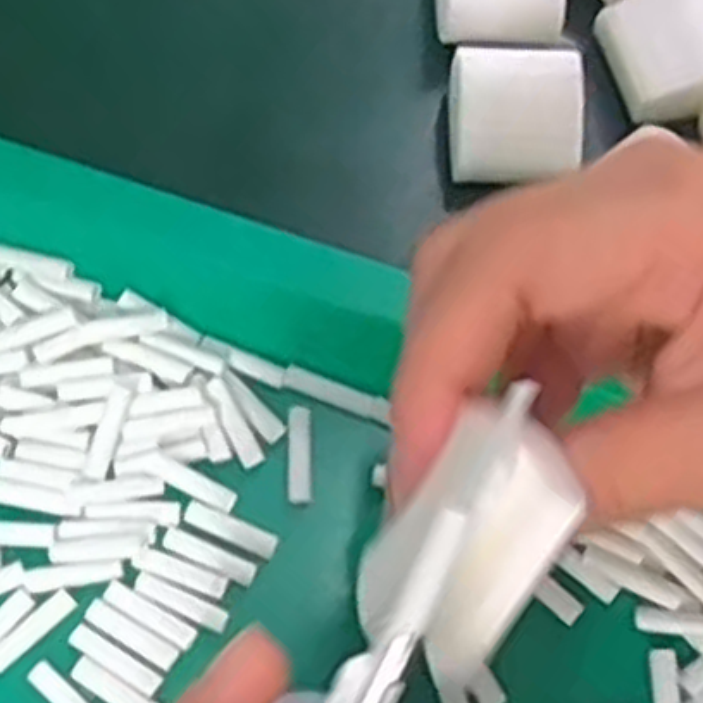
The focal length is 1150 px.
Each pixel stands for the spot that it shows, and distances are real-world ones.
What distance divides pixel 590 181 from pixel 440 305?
0.116ft

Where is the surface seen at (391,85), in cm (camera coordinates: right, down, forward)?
(1.2, -7.6, 32.7)

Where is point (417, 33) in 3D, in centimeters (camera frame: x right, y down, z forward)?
(1.9, -9.2, 33.0)

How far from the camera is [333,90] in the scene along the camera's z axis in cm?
33.1

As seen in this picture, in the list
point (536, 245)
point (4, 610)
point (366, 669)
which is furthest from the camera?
point (4, 610)

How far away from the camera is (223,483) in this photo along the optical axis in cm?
27.5

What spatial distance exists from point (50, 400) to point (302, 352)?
6.2 centimetres

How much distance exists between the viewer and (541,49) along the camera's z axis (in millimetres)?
314

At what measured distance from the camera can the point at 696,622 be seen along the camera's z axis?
267mm

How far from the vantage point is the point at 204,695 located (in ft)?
0.517

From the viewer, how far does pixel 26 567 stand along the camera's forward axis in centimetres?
26.7

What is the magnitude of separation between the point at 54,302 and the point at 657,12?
182 millimetres

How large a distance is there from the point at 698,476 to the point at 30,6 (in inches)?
9.49

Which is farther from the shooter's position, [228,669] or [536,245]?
[536,245]

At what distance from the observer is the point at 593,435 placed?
0.646 ft

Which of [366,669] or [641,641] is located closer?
[366,669]

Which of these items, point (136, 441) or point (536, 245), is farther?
point (136, 441)

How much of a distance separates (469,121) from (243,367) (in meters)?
0.090

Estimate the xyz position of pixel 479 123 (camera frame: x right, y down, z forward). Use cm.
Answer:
(3.4, -6.1, 30.4)

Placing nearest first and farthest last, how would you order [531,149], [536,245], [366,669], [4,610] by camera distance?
[366,669]
[536,245]
[4,610]
[531,149]

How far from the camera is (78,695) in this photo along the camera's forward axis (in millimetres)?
259

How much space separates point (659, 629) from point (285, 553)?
0.084 m

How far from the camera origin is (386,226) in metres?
0.318
